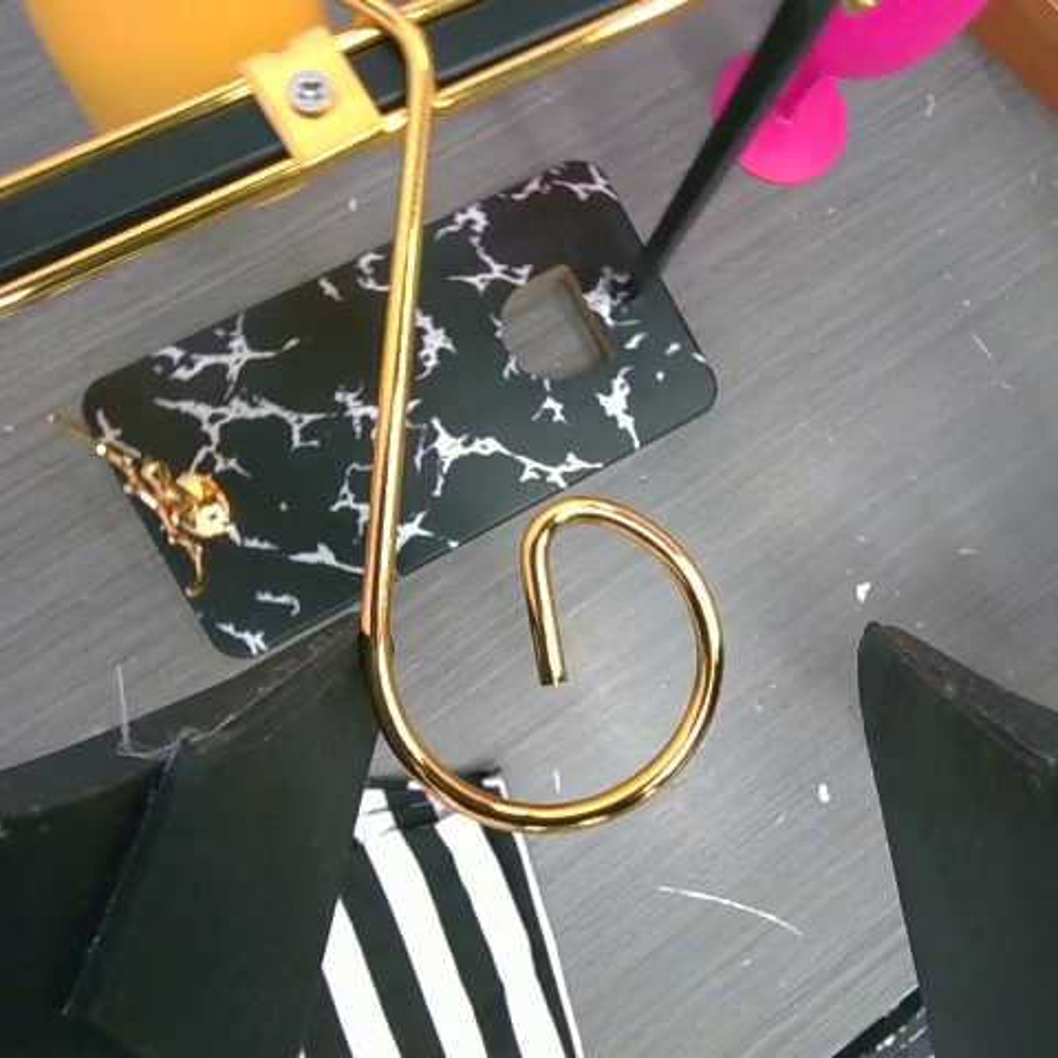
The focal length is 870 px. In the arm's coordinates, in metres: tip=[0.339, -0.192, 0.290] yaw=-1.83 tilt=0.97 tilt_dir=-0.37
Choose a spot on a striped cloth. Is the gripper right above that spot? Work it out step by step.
Striped cloth: at (441, 968)
Spot straight below the gripper: (529, 612)
Offset right in the image: about -0.037 m
Offset up in the image: about -0.165 m
Image right, in the arm's axes = (cos(yaw), sin(yaw)) = (cos(-1.83), sin(-1.83)) = (-0.256, -0.967)
Image up, in the arm's axes = (-sin(yaw), cos(yaw)) = (0.967, -0.256)
Move = offset right * image right + offset up * image up = -0.037 * (-0.256, -0.967) + (-0.165) * (0.967, -0.256) = (-0.150, 0.078) m
Goal = tip + move = (0.339, -0.192) + (-0.150, 0.078) = (0.189, -0.114) m
Length of the move = sqrt((-0.150)^2 + 0.078^2) = 0.169 m
Lined up (within 0.02 m)? 0.169 >= 0.02, so no
